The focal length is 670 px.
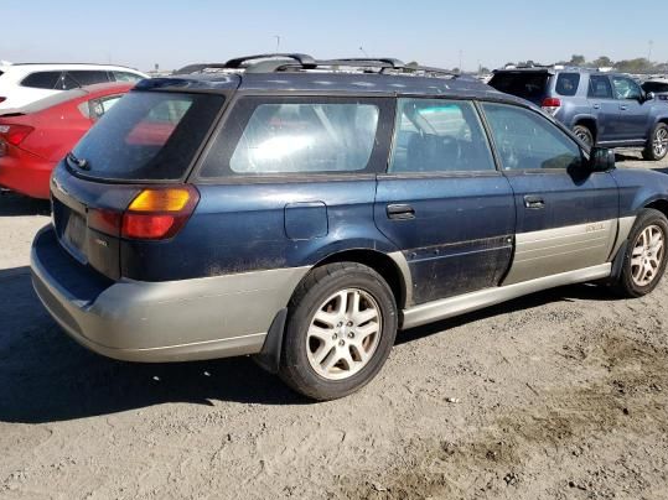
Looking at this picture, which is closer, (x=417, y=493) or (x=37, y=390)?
(x=417, y=493)

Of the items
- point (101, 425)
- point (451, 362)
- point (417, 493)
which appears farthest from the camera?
point (451, 362)

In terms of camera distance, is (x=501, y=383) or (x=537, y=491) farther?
(x=501, y=383)

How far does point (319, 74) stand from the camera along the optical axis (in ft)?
12.3

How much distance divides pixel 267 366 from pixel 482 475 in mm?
1162

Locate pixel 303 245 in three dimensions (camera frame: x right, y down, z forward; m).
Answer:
(-0.15, -0.02, 3.29)

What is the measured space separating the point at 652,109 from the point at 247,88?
1228cm

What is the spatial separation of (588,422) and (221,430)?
1846 millimetres

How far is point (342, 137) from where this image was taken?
11.8ft

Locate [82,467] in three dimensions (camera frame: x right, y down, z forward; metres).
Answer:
(-1.10, 0.95, 2.97)

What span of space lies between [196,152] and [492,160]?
1.96 metres

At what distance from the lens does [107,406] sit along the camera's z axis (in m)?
3.50

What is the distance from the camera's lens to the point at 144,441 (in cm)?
319

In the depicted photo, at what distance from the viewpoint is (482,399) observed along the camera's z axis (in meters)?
3.64

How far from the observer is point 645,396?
3.68m

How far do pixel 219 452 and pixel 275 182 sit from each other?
1297mm

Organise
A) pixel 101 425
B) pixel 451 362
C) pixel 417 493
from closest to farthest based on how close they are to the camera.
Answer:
pixel 417 493 → pixel 101 425 → pixel 451 362

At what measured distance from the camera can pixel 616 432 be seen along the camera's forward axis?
3309 mm

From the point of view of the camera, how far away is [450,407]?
3.54 m

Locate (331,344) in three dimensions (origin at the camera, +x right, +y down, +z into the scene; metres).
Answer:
(-0.01, 0.49, 3.51)

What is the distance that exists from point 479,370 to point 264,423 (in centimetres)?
136

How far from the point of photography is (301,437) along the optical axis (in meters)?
3.24

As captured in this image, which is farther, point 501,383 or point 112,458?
point 501,383
